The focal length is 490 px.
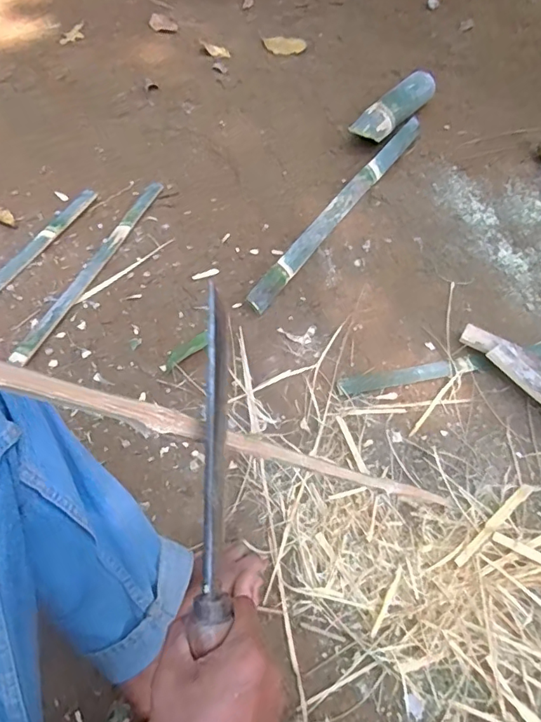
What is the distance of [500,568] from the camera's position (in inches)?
24.51

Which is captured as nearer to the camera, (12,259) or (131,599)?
(131,599)

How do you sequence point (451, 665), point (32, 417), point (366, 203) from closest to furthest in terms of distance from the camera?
point (32, 417) → point (451, 665) → point (366, 203)

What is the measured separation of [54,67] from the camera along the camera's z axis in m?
1.410

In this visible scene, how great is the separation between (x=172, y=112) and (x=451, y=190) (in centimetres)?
74.1

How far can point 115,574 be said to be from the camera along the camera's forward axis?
1.658 ft

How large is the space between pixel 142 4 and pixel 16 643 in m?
1.898

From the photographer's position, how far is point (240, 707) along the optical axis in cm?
28.9

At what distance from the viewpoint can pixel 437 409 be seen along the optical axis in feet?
2.578

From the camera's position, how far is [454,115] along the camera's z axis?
123.6cm

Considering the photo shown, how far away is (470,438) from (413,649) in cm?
31.3

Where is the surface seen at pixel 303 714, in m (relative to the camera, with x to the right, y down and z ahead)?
(0.038, 0.413, 0.573)

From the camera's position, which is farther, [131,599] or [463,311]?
[463,311]

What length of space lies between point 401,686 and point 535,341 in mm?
603

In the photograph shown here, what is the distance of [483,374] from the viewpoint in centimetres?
81.1

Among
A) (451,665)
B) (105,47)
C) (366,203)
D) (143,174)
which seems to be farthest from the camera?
(105,47)

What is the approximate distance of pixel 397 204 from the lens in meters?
1.057

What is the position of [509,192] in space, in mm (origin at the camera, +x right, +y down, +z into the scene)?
(528, -371, 1081)

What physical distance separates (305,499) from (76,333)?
505 mm

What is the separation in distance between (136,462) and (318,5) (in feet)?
5.105

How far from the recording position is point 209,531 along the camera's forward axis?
331mm

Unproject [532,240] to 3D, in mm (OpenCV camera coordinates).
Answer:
(537, -246, 1003)

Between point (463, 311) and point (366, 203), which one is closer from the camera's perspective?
point (463, 311)
